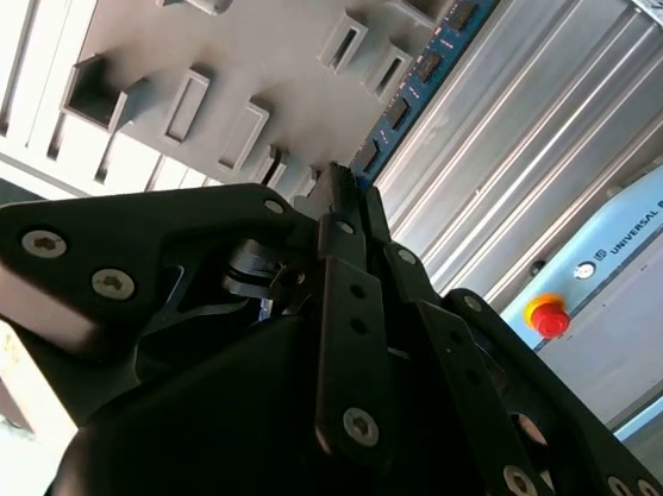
> For the spot at pixel [179, 327] and the spot at pixel [342, 100], whose distance to the camera is larger?
spot at pixel [342, 100]
> depth of the spot at pixel [163, 170]
Use m.
0.376
> I'd like the distance from the camera to the spot at pixel [451, 54]. Use m.
0.140
